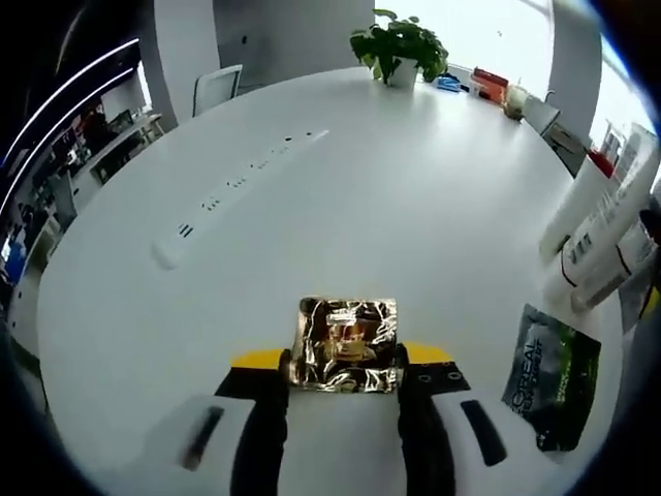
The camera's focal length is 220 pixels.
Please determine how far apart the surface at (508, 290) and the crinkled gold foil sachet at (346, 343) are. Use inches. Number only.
5.6
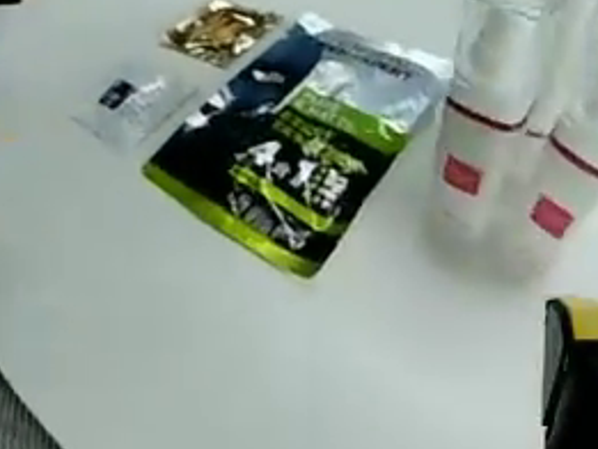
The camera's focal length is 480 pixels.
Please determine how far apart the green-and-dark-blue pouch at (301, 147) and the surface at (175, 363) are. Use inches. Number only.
4.9
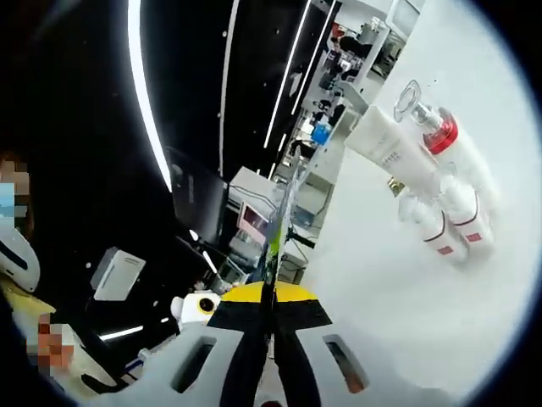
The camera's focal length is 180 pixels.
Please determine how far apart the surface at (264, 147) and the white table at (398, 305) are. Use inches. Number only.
220.4
